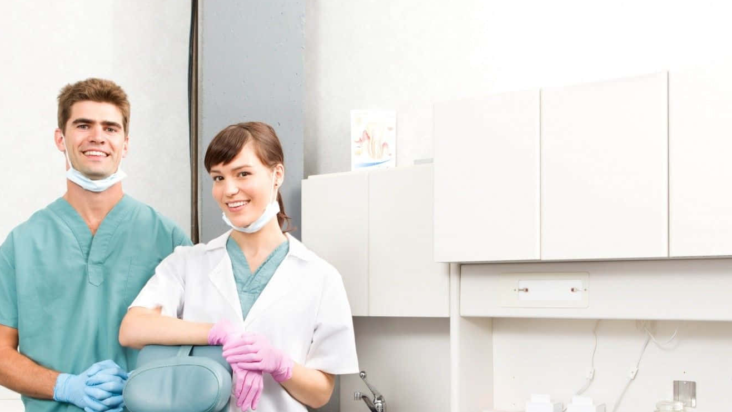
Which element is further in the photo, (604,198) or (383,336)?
(383,336)

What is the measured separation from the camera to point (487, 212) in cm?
335

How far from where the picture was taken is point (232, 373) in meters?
2.31

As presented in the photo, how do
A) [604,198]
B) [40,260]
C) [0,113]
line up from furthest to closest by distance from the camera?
[0,113], [604,198], [40,260]

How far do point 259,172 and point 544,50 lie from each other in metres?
1.72

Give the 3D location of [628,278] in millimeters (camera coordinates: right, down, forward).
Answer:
(945, 260, 3206)

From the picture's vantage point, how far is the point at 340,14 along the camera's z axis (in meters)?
4.53

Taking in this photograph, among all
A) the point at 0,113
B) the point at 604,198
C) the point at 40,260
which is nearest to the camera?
the point at 40,260

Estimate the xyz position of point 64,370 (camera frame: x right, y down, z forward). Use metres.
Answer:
(-0.84, 0.46, 2.42)

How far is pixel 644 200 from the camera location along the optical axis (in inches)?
118

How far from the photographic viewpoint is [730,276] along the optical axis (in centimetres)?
300

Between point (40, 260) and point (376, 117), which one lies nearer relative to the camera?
point (40, 260)

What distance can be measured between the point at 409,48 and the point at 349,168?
0.65 m

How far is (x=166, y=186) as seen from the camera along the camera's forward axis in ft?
14.6

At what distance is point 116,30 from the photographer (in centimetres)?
430

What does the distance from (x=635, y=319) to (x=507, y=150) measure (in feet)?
2.61

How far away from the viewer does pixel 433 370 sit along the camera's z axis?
13.0 feet

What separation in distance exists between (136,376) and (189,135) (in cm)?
221

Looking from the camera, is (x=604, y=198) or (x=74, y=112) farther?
(x=604, y=198)

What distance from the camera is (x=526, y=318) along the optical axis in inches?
147

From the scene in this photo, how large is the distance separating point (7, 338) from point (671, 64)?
2607mm

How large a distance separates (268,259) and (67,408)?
694 millimetres

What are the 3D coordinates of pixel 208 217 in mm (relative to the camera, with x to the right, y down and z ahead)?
(-703, 52, 3898)
